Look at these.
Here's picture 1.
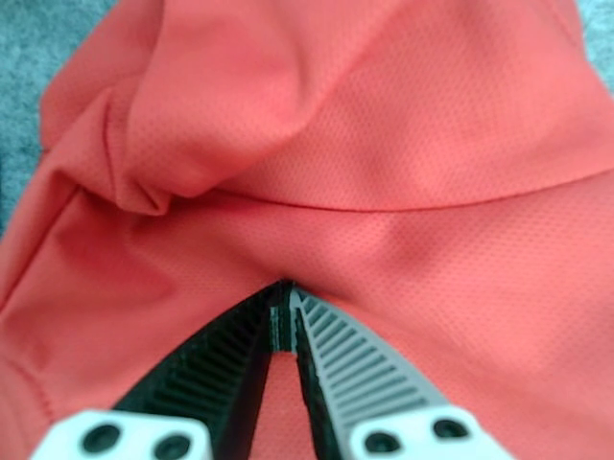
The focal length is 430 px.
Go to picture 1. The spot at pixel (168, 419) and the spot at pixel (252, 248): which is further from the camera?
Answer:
spot at pixel (252, 248)
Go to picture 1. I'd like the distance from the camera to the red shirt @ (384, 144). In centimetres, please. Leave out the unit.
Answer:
11.4
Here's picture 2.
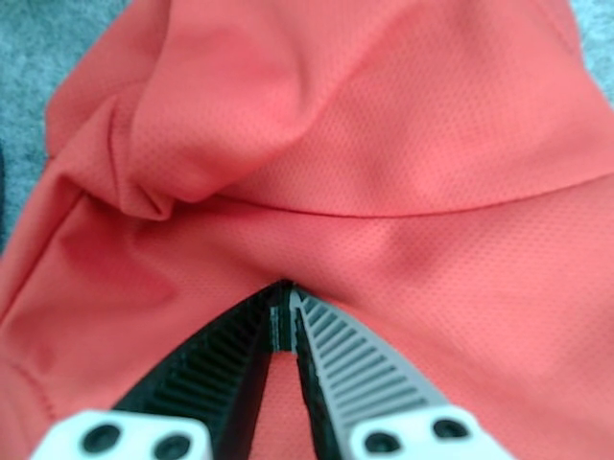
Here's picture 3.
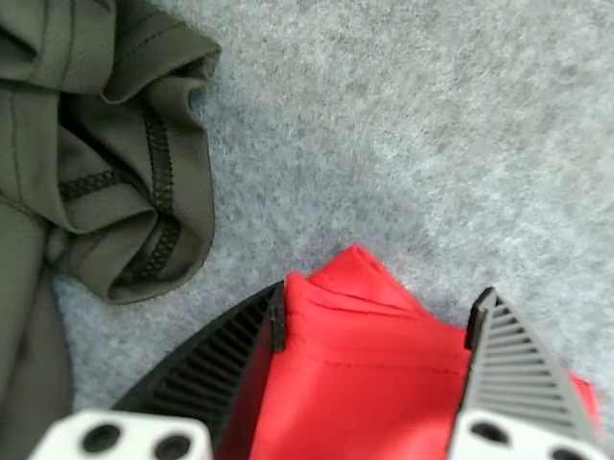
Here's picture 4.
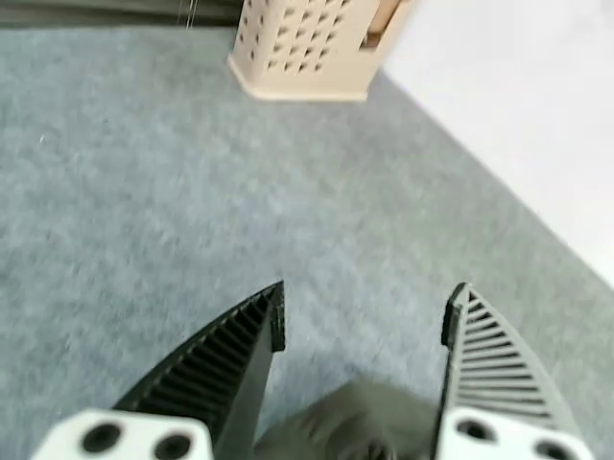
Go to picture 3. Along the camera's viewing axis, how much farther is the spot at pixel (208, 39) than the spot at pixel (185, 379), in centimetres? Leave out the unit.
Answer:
4.1
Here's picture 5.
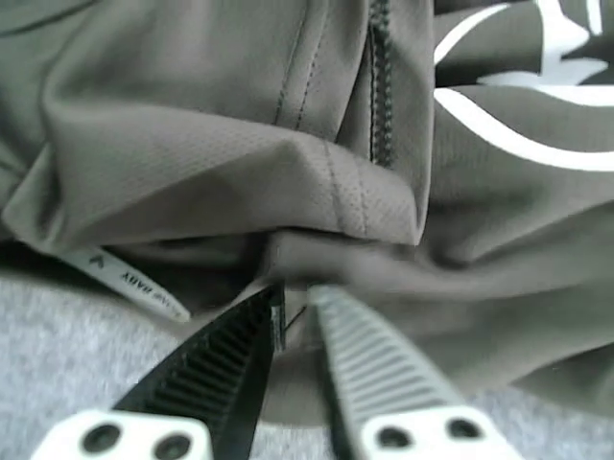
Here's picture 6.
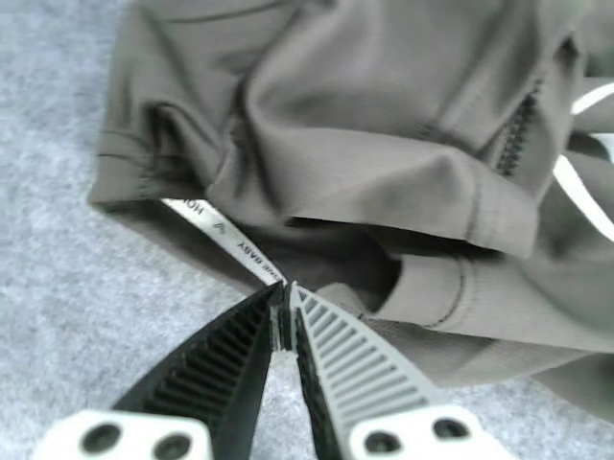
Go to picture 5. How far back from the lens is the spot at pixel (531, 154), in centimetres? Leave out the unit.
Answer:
11.8
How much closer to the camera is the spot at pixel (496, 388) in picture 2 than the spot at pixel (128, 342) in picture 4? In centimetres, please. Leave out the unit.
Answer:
9.2
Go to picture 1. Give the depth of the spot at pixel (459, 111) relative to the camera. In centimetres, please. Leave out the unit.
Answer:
11.3
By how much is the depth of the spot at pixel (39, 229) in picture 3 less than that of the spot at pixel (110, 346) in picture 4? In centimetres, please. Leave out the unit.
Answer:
8.4
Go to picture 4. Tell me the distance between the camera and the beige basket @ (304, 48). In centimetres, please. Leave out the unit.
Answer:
37.5
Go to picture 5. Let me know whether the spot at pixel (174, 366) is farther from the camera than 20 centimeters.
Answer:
No
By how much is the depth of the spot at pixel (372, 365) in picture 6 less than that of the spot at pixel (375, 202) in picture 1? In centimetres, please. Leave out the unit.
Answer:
2.4
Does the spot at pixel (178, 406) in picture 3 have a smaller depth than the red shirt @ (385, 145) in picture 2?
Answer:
Yes
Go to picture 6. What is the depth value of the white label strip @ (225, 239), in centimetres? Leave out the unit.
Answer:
17.4
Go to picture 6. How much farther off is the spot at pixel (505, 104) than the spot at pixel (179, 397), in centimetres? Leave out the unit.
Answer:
4.9
